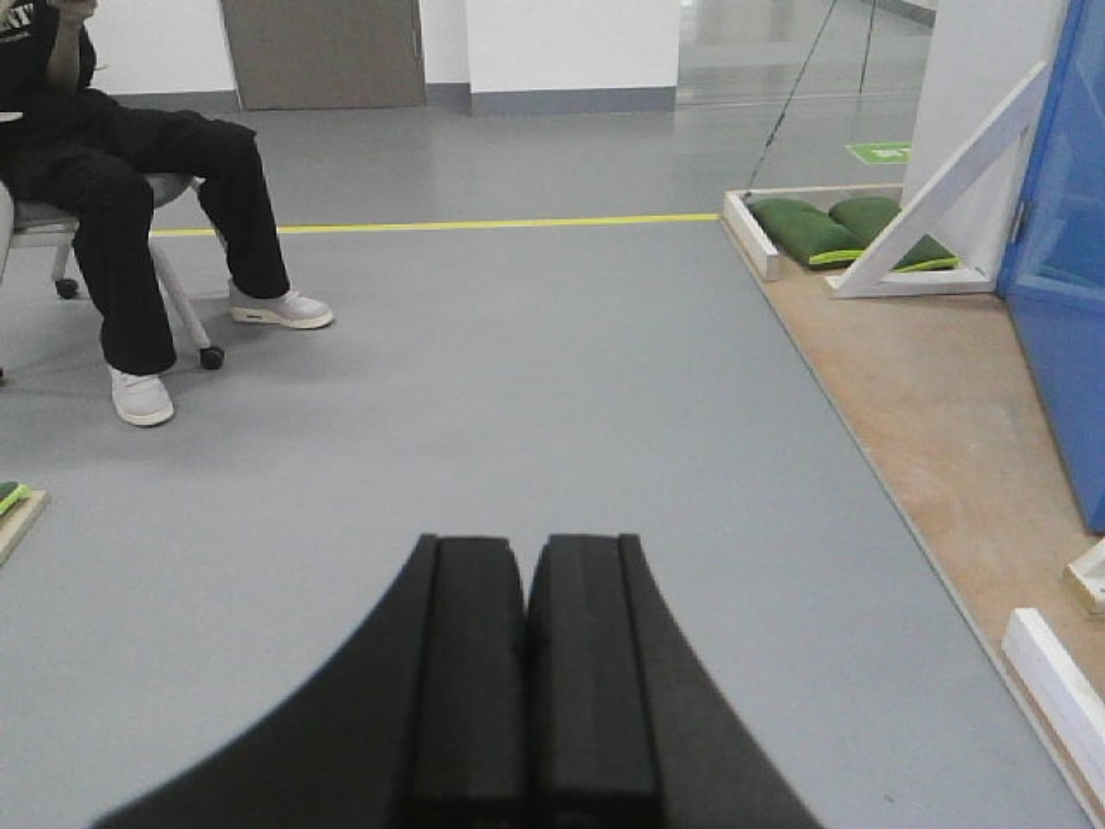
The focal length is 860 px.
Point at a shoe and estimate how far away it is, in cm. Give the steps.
Pixel: (140, 398)
Opposite edges: (141, 375), (141, 425)
Size in pixels = 425 - 375 = 50 px
Actual size: about 11.1 cm
Distance = focal length * actual size / size in pixels = 860 * 11.1 / 50 = 190.9 cm
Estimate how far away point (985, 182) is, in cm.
219.1
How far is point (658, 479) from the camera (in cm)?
161.3
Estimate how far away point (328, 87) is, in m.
4.269
